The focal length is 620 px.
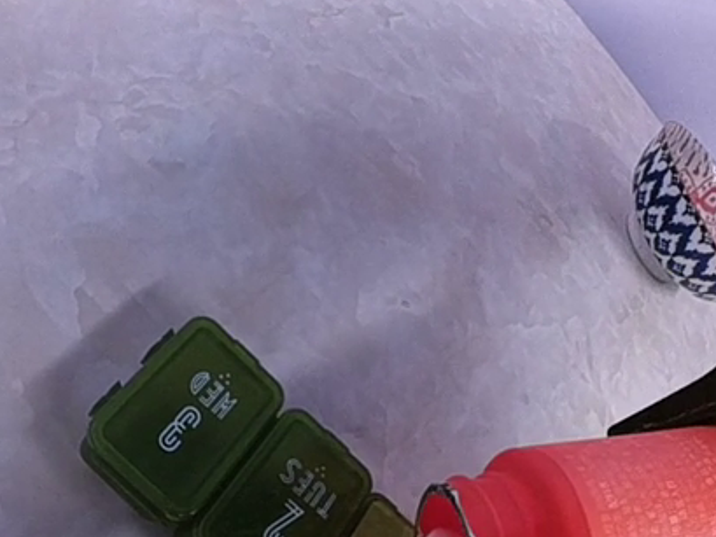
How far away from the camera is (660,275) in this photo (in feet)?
1.108

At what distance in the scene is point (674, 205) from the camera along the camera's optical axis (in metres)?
0.297

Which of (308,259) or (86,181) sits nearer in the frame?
(86,181)

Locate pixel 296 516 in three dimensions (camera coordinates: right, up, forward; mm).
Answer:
(-13, -53, 125)

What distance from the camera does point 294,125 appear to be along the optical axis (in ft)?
0.738

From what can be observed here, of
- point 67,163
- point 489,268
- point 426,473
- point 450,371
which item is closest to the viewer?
point 67,163

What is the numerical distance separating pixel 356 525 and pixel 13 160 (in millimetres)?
134

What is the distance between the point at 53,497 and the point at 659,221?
309mm

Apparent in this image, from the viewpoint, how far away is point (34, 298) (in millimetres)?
139

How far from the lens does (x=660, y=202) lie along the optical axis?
0.305 meters

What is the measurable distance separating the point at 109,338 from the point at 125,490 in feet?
0.155

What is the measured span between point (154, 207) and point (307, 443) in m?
0.084

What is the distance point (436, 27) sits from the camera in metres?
0.337

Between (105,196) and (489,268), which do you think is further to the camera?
(489,268)

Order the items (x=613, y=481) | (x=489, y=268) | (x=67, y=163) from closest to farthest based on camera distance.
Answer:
1. (x=613, y=481)
2. (x=67, y=163)
3. (x=489, y=268)

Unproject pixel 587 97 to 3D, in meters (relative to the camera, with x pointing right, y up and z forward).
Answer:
(0.170, 0.128, 0.426)

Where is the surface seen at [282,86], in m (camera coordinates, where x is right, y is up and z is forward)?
(-0.028, 0.071, 0.232)

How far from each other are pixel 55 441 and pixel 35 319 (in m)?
0.031

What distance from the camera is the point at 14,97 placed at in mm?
162

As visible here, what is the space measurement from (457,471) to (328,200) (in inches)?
4.00

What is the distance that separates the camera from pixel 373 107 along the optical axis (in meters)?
0.259

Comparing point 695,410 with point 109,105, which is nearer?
point 695,410

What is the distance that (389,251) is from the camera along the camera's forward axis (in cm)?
22.0
